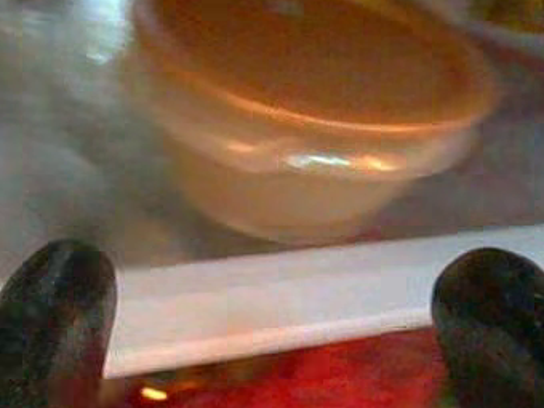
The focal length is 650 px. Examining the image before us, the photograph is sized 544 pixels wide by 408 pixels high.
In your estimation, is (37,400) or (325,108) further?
(325,108)

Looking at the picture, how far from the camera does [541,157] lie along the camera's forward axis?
360 millimetres

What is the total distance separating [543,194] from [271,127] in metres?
0.186

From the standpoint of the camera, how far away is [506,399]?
8.2 cm

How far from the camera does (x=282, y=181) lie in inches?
8.55

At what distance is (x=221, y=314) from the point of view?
0.644 feet

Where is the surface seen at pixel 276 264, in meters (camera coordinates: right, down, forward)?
(0.001, 0.020, 0.217)

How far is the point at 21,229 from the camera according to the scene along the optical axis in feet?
0.794

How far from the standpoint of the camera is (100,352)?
3.61 inches

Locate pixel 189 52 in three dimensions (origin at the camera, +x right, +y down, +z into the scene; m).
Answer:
(-0.027, -0.050, 0.216)

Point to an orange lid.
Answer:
(298,93)

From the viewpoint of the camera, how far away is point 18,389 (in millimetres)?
63

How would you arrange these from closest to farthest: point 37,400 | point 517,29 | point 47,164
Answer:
point 37,400 < point 47,164 < point 517,29

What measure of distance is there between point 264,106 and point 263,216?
0.161ft

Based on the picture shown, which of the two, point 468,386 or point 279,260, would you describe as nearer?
point 468,386

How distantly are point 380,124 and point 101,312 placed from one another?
137mm

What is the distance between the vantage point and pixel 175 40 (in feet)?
0.721

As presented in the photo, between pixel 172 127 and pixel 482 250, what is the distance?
0.447 ft
